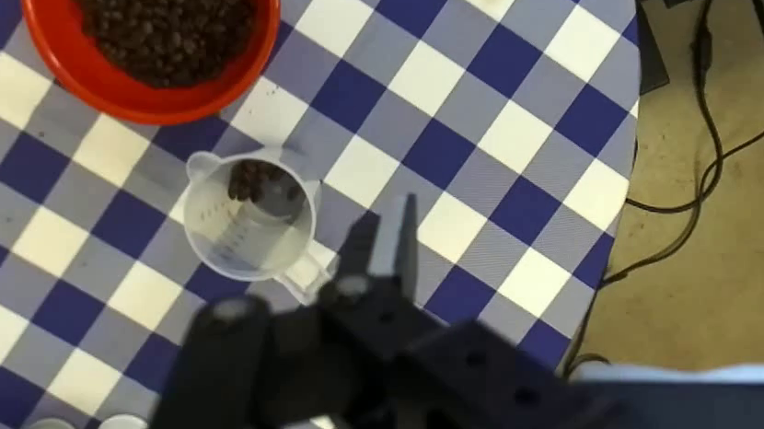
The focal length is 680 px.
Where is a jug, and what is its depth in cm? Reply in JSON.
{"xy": [236, 238], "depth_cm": 49.7}
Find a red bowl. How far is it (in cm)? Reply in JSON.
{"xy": [53, 0], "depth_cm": 44.5}
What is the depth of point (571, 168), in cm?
52.4
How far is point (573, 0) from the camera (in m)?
0.505
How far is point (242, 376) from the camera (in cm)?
9.5
